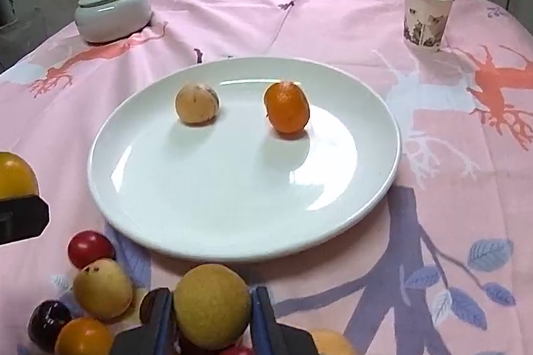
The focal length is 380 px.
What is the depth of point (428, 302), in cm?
20.4
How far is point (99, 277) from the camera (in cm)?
21.9
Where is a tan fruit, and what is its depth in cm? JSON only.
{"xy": [197, 102], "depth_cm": 33.8}
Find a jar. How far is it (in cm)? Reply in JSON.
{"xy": [113, 12], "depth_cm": 55.6}
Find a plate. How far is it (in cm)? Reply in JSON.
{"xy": [245, 209], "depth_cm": 27.8}
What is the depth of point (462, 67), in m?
0.37
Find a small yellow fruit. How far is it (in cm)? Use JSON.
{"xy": [212, 307], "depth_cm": 10.6}
